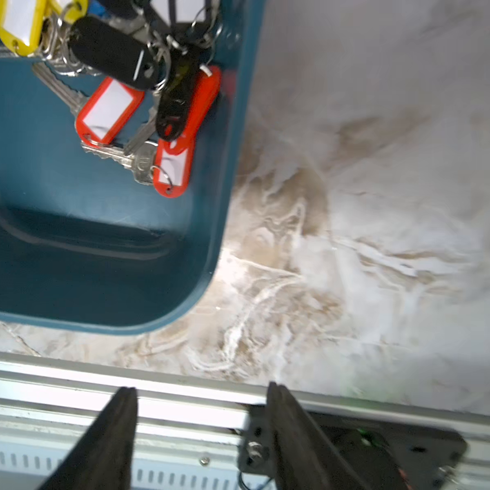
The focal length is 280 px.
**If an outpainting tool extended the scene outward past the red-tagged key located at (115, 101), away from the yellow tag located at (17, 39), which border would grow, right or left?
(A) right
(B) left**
A

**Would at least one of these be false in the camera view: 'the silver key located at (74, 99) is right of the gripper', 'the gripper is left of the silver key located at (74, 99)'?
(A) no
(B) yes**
B

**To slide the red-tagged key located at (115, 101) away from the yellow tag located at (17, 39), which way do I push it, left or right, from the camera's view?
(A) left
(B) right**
B

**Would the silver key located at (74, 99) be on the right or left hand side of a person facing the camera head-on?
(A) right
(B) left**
A

